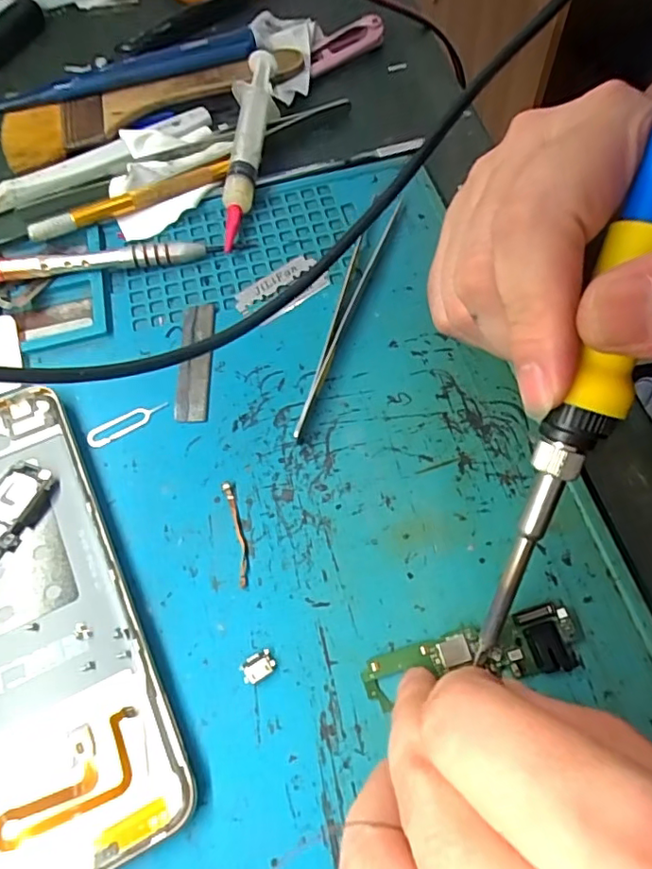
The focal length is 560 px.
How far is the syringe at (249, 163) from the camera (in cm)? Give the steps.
Edges: (253, 52), (235, 243)
True span: about 9.2 cm
Span in the image = sqrt((253 - 235)^2 + (243 - 52)^2) = 192 px
Depth = focal length * true span / span in the image = 560 * 9.2 / 192 = 26.8 cm
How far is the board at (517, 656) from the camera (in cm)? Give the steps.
Edges: (362, 680), (576, 633)
True span: about 6.8 cm
Span in the image = sqrt((576 - 362)^2 + (680 - 633)^2) = 219 px
Depth = focal length * true span / span in the image = 560 * 6.8 / 219 = 17.4 cm
